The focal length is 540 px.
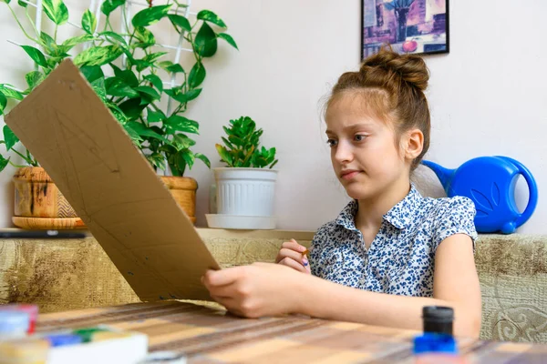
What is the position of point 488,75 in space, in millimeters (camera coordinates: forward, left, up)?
(1504, -601, 297)

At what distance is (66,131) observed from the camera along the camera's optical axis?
68 centimetres

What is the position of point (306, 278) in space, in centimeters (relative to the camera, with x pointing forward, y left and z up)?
(75, -5, -13)

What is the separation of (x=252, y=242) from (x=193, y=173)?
0.51m

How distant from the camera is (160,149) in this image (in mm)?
1896

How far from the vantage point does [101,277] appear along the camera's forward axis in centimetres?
157

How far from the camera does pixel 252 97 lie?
1.92 meters

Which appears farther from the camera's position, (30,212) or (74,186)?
(30,212)

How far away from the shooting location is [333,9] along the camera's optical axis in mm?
1763

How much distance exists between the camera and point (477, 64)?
4.98 feet

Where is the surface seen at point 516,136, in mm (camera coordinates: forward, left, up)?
(1459, -660, 125)

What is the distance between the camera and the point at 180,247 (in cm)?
69

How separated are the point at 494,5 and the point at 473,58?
15 cm

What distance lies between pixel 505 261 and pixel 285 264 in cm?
59

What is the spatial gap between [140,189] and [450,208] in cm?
76

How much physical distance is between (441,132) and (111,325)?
121cm

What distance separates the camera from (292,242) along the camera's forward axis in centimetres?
108

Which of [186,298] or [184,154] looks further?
[184,154]

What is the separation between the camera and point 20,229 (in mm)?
1591

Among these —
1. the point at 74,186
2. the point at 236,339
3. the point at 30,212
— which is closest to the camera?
the point at 236,339

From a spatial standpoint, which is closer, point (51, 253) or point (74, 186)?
point (74, 186)

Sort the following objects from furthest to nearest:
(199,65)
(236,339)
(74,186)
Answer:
(199,65) > (74,186) > (236,339)

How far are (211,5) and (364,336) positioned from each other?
172 centimetres
